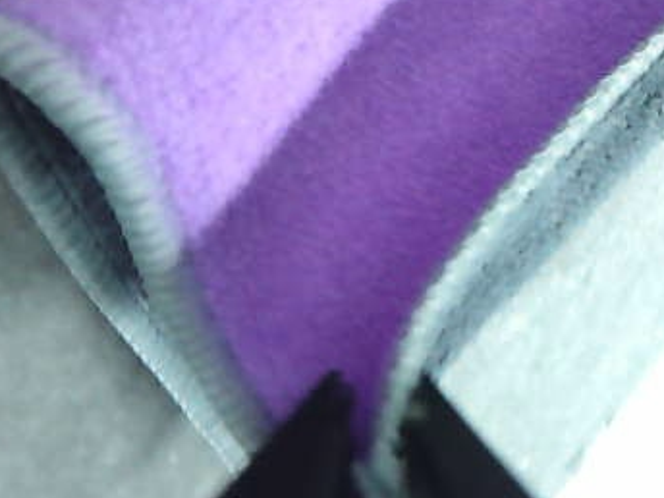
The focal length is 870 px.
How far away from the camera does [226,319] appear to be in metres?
0.110

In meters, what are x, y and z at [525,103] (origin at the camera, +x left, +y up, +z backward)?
(-0.028, 0.021, -0.125)

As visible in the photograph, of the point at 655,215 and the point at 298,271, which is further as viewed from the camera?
the point at 655,215

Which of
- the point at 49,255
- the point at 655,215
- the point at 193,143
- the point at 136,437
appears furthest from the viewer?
the point at 655,215

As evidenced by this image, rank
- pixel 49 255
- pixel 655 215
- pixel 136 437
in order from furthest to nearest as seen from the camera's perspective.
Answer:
pixel 655 215, pixel 136 437, pixel 49 255

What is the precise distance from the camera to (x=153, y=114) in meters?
0.101

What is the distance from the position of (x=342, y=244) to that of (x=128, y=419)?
0.066 m

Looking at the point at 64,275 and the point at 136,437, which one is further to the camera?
the point at 136,437

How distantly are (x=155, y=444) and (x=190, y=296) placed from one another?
0.069 meters

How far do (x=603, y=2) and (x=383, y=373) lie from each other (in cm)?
6.8

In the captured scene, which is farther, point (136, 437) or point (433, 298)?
point (136, 437)

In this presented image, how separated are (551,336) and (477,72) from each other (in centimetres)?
18.1

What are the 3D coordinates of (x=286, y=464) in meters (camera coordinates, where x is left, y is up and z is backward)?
(0.005, -0.023, -0.097)

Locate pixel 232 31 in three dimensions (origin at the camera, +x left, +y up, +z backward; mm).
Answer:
(12, 27, -107)

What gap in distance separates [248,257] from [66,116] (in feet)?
0.094

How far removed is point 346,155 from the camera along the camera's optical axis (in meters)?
0.118

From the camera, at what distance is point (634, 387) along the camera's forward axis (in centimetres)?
37.9

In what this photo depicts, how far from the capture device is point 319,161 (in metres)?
0.116

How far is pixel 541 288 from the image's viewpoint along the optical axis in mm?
269

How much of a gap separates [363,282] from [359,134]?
20mm

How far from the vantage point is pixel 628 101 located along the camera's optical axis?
0.429 ft

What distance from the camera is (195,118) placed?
10.5cm

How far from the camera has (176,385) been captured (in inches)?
6.05
